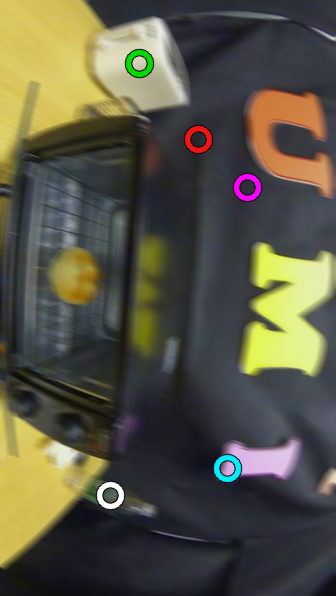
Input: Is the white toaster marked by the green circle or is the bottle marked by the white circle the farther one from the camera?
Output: bottle
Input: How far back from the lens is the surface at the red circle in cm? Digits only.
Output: 59.6
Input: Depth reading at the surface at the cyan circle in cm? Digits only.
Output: 67.8
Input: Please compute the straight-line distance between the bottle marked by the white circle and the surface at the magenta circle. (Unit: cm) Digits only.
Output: 73.7
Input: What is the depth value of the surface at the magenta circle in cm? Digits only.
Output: 59.6
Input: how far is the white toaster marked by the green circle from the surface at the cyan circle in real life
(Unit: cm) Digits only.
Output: 97.6
